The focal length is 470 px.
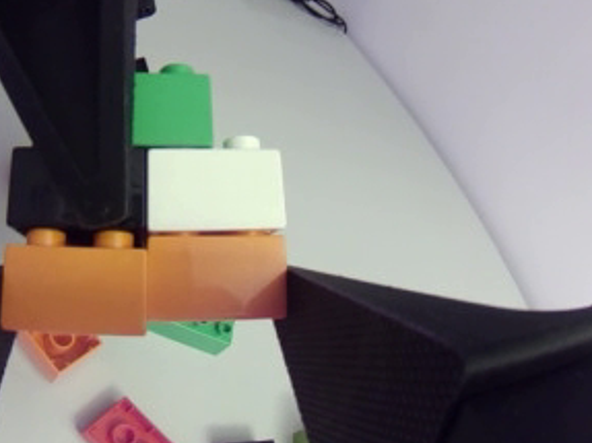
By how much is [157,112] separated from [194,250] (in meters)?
0.04

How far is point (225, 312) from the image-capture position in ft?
0.36

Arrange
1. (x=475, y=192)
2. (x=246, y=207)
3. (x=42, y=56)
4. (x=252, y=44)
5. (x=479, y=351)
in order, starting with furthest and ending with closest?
(x=475, y=192) > (x=252, y=44) > (x=246, y=207) > (x=42, y=56) > (x=479, y=351)

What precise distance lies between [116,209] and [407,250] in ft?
1.44

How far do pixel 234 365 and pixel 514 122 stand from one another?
1.866 feet

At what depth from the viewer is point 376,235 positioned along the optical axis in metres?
0.48

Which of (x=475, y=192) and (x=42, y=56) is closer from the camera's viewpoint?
(x=42, y=56)

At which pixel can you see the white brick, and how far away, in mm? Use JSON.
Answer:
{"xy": [215, 192], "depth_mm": 114}

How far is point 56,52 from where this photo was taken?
9.3 cm

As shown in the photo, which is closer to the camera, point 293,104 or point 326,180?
point 326,180

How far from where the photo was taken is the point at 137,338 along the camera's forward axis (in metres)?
0.26

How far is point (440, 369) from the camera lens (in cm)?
5.8

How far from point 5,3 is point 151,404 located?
0.22 m

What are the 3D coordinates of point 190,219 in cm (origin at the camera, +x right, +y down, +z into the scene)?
(-2.5, 0.0, 11.0)

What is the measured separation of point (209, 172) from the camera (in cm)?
11.4

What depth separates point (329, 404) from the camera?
0.292ft

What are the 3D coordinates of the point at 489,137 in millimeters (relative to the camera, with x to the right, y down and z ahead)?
(312, -117, 689)

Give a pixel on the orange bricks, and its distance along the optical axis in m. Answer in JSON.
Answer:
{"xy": [139, 285], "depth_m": 0.102}

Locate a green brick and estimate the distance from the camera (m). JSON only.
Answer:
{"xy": [172, 110], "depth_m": 0.115}

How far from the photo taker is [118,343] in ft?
0.83
